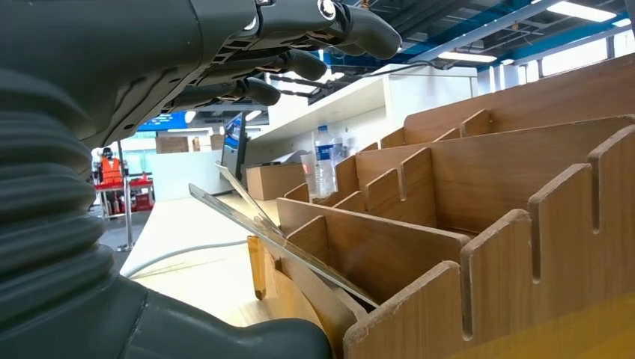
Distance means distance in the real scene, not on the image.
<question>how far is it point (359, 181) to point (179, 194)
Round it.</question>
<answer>About 138cm apart.</answer>
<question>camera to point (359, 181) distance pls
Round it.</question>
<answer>Its depth is about 27cm.</answer>
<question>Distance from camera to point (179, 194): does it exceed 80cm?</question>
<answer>yes</answer>
